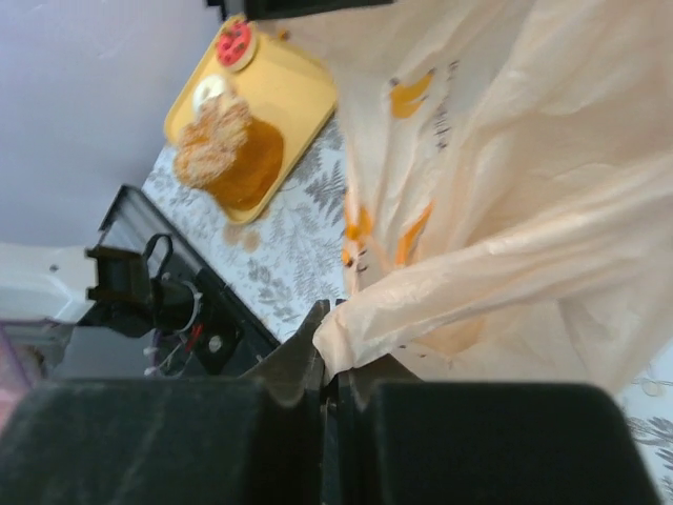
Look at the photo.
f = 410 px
Depth estimate for pixel <55, 370>, please. A rough figure will do. Tell me briefly. Answer: About 731 millimeters from the camera.
please estimate depth for pixel <48, 147>
A rough figure will do. Tell me briefly. Answer: About 613 millimeters.
depth from camera for pixel <299, 312>
A rough figure will do. Tell me briefly. Answer: Roughly 438 millimeters from the viewpoint.
Please report the distance between the lens and pixel <88, 37>. A rough figure will do. Tell me briefly. Answer: 575 millimeters, roughly.
Guess how far pixel <429, 433> is from the lens. A rough figure will do. Tell me briefly. Answer: Around 32 millimeters.
Pixel <280, 71> — depth? A rough figure will do. Tell me briefly. Answer: It's roughly 538 millimeters from the lens.
How far does pixel <429, 433> sit from pixel <48, 147>? A rough figure will do. Tell me briefly. Answer: approx 750 millimeters
How far off is pixel <55, 370> from pixel <280, 71>? A rough figure will do. Tell me briefly. Answer: 650 millimeters or so.
